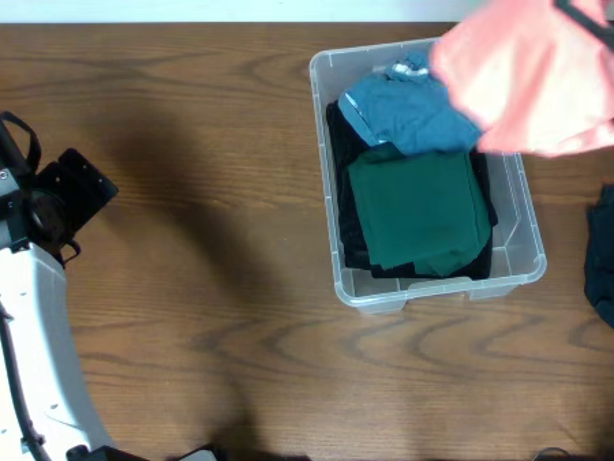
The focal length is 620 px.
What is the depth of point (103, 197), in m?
0.684
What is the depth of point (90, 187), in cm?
67.9
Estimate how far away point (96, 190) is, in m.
0.681
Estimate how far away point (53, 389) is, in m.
0.417
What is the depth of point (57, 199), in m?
0.618
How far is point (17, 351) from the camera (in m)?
0.428
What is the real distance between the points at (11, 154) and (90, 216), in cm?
12.5
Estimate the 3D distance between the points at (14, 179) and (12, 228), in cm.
7.6
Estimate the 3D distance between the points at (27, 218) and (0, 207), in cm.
2.1
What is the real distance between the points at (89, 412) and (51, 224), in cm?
17.0
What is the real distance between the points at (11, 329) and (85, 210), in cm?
25.2
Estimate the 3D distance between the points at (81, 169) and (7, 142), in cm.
12.2
